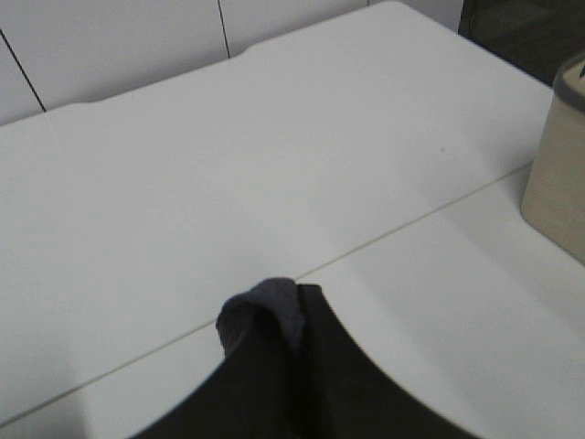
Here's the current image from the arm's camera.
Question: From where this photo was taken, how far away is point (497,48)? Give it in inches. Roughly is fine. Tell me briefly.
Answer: The distance from the camera to point (497,48) is 88 in.

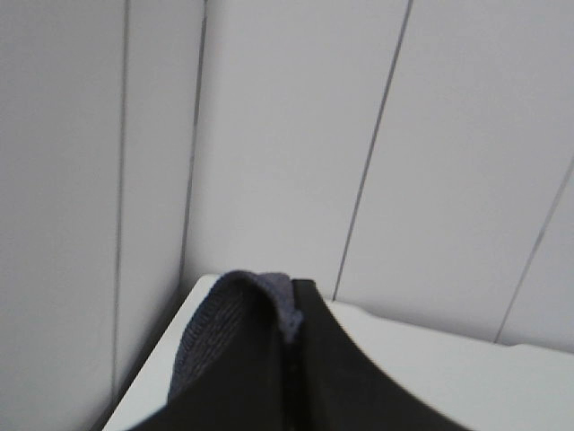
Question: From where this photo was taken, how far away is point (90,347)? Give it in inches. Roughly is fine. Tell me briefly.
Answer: The distance from the camera to point (90,347) is 25 in.

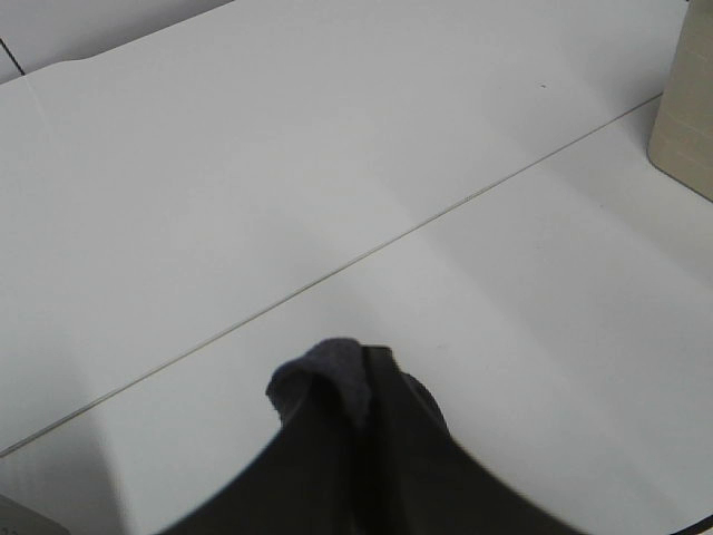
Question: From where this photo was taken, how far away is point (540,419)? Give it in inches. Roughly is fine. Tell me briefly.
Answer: The distance from the camera to point (540,419) is 17 in.

